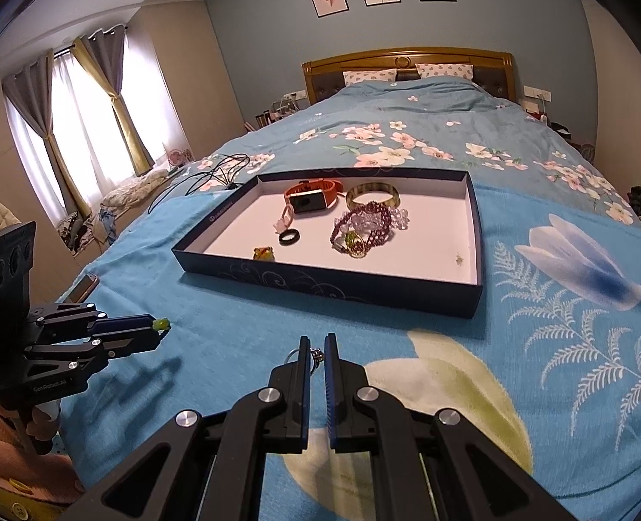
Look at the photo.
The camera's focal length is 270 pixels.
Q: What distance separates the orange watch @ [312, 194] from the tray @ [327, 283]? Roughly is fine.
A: 14 centimeters
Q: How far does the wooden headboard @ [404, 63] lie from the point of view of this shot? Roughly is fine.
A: 157 centimeters
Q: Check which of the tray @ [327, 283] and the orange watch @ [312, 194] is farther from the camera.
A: The orange watch
